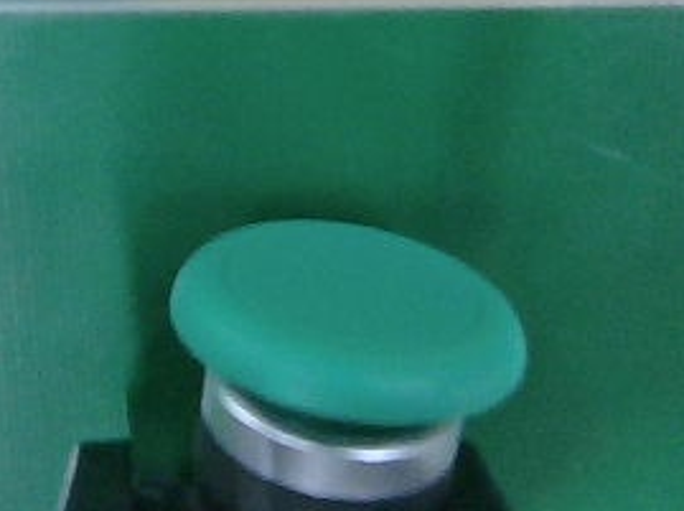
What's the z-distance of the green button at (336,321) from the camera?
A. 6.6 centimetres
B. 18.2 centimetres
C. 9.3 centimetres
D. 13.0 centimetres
D.
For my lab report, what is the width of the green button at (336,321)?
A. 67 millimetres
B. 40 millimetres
B.
